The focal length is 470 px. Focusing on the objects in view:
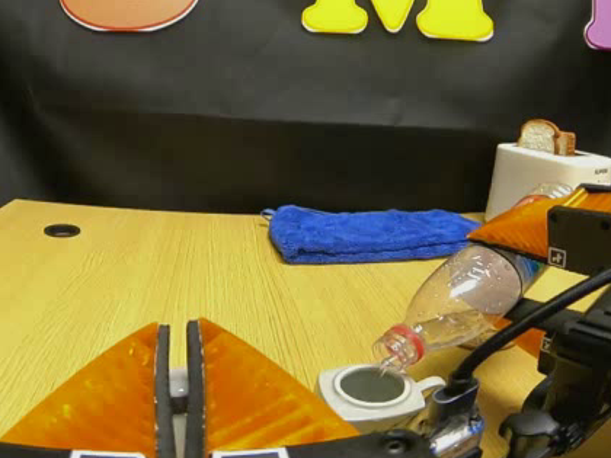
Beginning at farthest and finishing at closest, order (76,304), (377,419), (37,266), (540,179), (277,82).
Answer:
1. (277,82)
2. (540,179)
3. (37,266)
4. (76,304)
5. (377,419)

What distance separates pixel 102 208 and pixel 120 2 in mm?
421

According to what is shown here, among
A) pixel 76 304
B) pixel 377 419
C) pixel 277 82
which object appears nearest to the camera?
pixel 377 419

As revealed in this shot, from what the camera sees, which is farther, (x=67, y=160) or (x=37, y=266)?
(x=67, y=160)

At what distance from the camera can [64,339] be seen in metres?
0.355

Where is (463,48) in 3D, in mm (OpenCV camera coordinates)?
(304, -342, 751)

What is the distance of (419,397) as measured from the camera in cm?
26.3

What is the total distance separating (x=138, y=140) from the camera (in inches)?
29.22

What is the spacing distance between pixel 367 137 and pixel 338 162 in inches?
2.71

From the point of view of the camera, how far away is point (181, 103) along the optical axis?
0.722 metres

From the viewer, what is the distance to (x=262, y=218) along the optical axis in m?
0.791

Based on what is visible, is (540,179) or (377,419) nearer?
(377,419)

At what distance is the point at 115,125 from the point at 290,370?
0.577m

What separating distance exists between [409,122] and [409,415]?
62.1 centimetres

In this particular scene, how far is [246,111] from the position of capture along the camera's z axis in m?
0.737

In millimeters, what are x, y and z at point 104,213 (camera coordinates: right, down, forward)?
(-333, -23, 722)

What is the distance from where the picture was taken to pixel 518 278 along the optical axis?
0.276m

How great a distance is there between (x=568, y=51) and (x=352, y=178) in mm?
539

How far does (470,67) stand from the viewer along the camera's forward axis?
76.1 centimetres

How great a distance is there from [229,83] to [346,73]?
20.2cm

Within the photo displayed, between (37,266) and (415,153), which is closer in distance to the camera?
(37,266)

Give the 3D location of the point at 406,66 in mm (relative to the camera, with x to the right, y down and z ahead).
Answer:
(187, -305, 749)

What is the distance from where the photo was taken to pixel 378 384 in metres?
0.277
